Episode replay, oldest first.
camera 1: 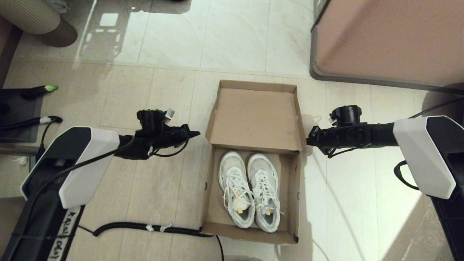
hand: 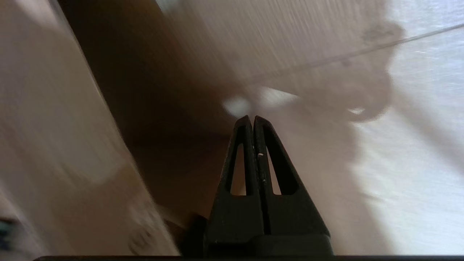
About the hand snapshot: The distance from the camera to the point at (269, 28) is 208 mm.
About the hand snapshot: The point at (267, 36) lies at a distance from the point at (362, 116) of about 117 mm.
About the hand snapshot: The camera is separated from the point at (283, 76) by 228 mm.
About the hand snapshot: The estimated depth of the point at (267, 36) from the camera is 212 mm.
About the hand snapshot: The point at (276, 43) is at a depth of 213 mm.
